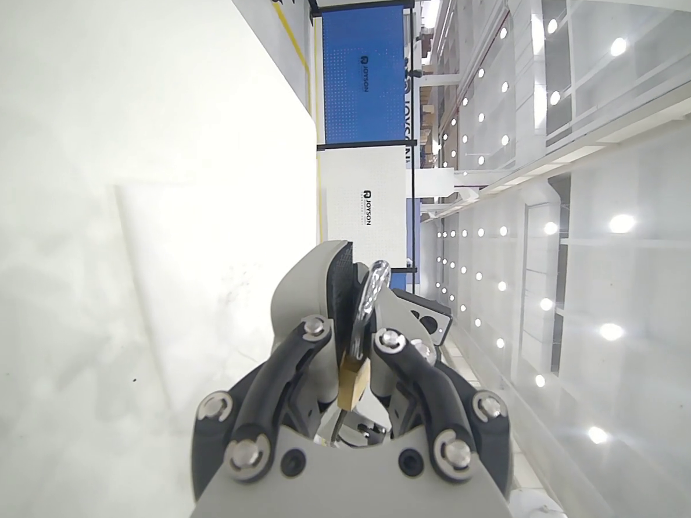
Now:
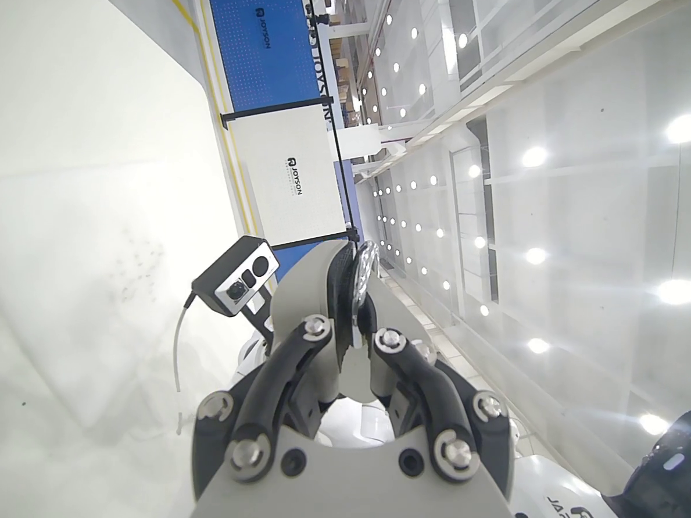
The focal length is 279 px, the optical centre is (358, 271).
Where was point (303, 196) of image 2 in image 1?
[371, 226]
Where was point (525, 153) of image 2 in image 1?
[611, 218]
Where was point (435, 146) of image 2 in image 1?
[511, 197]
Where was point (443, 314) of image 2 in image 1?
[491, 374]
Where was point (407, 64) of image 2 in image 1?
[493, 115]
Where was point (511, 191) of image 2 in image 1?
[589, 255]
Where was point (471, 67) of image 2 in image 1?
[560, 124]
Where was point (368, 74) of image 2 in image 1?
[452, 121]
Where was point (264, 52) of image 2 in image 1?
[361, 94]
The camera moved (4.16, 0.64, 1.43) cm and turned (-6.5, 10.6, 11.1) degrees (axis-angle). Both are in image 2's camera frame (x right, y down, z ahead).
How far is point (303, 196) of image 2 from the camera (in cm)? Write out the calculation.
Same point in image 1: (371, 226)
Lens distortion: small
Corrected for the turn = (371, 226) rotated by (6.5, -10.6, -11.1) degrees = (307, 196)
Parallax in x = 307 - 303 = 4 px, too small to triangulate
Estimated depth ≈ 302.0 cm
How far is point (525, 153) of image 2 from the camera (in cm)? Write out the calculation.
Same point in image 1: (611, 218)
Lens distortion: too large to triangulate
Estimated depth ≈ 625.0 cm
